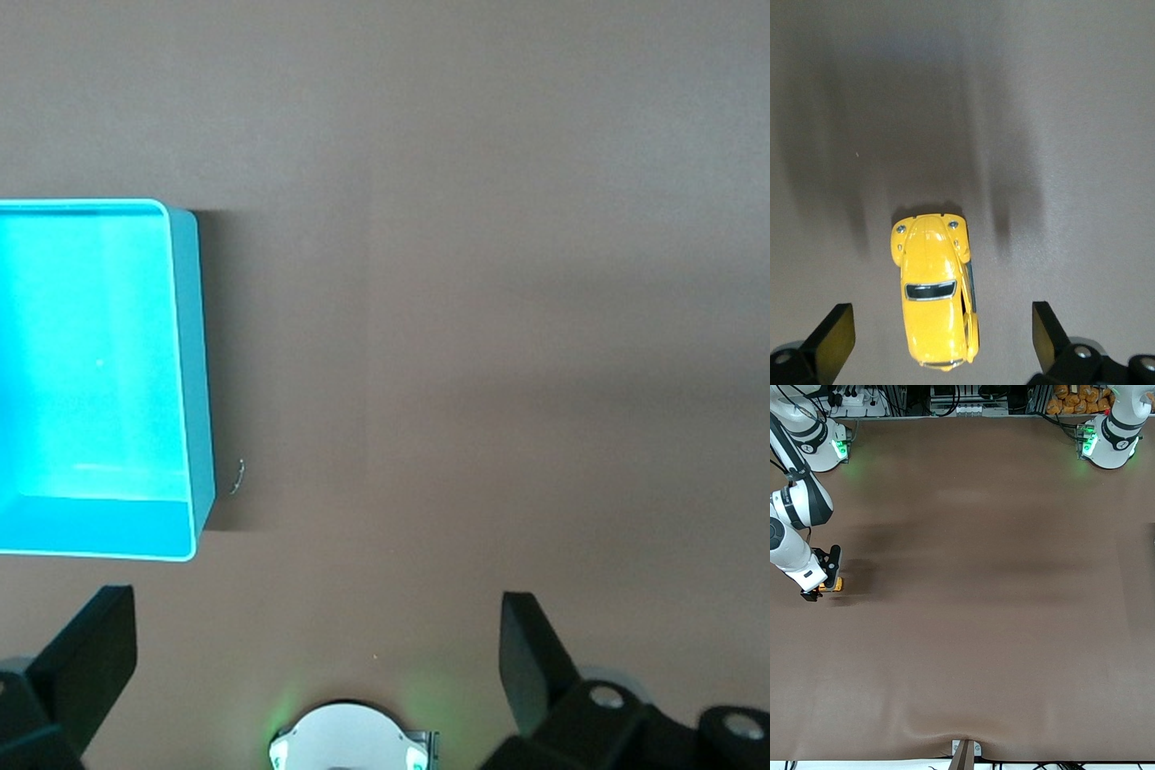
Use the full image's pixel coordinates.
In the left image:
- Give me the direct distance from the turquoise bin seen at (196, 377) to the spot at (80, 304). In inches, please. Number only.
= 5.6
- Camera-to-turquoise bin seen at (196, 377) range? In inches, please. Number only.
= 23.1
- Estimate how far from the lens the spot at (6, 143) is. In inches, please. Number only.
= 22.1
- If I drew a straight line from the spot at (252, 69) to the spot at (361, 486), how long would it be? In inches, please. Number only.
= 16.2
